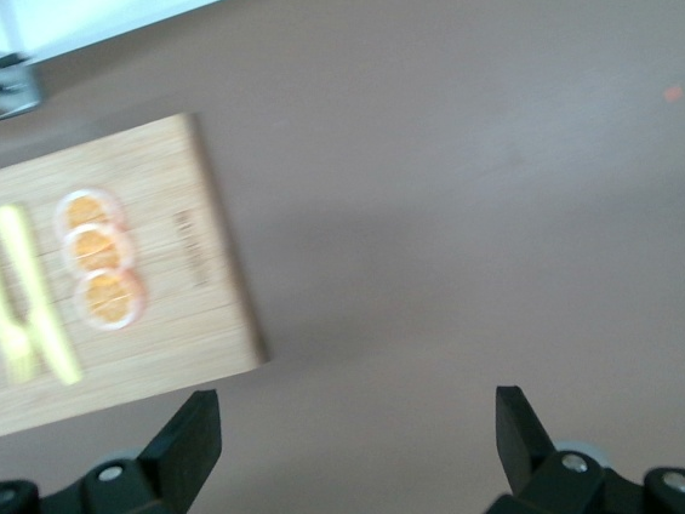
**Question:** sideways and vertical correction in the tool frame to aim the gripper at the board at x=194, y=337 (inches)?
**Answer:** left: 6.4, down: 2.8

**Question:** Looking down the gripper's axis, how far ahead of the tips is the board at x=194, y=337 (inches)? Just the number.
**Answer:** 9.9

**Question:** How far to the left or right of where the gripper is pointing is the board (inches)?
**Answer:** left: 6.4

